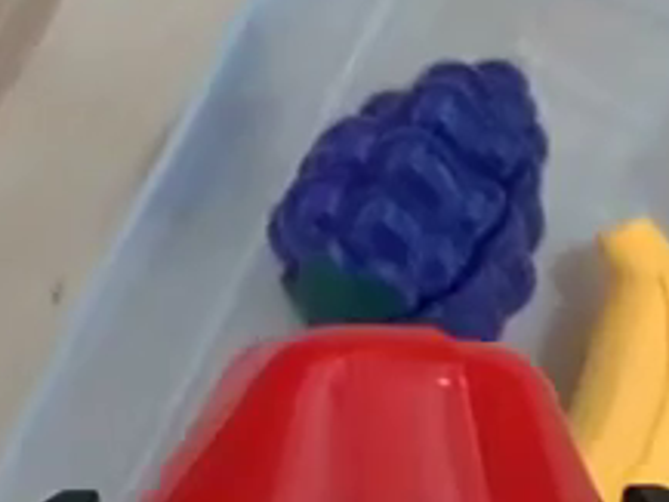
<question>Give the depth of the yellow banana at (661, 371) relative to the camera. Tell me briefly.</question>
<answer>18.2 cm.</answer>
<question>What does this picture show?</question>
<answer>It shows toy fruit and a shiny red object, seen close up with a pale plastic container.</answer>
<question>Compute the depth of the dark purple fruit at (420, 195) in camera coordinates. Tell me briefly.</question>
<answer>17.0 cm, roughly.</answer>
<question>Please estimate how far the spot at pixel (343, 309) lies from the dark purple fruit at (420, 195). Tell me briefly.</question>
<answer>About 2.3 cm, straight-line.</answer>
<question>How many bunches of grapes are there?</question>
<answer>There is one bunch of grapes.</answer>
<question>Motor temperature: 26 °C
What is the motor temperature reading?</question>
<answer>26 °C</answer>
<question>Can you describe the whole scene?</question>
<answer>A toy bunch of purple grapes and a yellow toy banana lie in a pale, translucent plastic container. A shiny red object is in front of the grapes, at the bottom of the view. A beige surface shows outside the container on the left.</answer>
